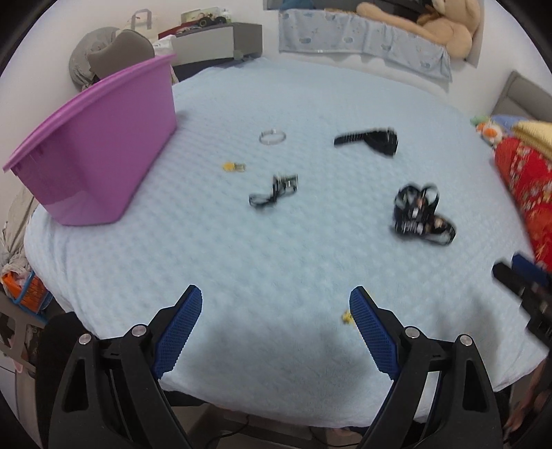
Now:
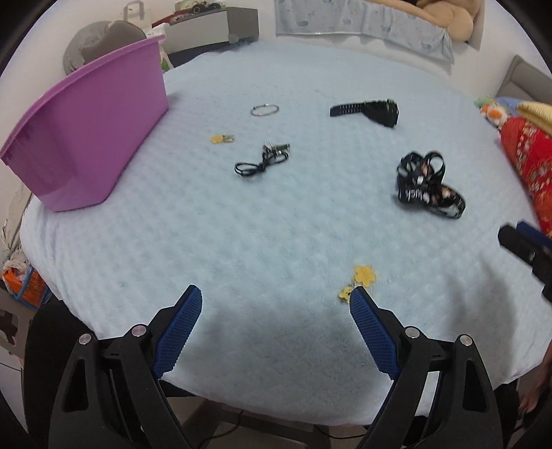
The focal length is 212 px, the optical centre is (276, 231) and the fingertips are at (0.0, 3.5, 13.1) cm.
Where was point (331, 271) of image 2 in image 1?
[335, 296]
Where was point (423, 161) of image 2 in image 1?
[418, 194]
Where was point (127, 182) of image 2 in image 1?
[141, 204]
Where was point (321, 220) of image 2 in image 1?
[327, 250]
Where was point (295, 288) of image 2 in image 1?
[305, 311]
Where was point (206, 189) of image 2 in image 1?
[222, 218]
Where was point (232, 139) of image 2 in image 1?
[243, 168]
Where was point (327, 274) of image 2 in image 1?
[332, 299]
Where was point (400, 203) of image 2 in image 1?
[396, 234]
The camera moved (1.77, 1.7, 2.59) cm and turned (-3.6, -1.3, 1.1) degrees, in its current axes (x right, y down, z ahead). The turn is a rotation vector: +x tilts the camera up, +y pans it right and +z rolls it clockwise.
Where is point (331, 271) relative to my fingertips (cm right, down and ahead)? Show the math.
Same point in image 1: (335, 296)
Lens distortion: too large to triangulate
Depth ~ 17.4 cm
Right of the camera ~ 4.7 cm
Down from the camera ~ 3.5 cm
Offset = (right, down, depth) - fingertips = (4.7, 3.5, 17.4) - (0.0, 3.5, 13.1) = (4.7, 0.0, 4.3) cm
Between the fingers? no
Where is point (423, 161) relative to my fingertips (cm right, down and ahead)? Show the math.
Same point in image 1: (418, 194)
Lens distortion: too large to triangulate
Depth ~ 19.7 cm
Right of the camera ~ 17.4 cm
Down from the camera ~ -8.2 cm
Offset = (right, down, depth) - fingertips = (17.4, -8.2, 19.7) - (0.0, 3.5, 13.1) = (17.4, -11.7, 6.6) cm
Between the fingers? no
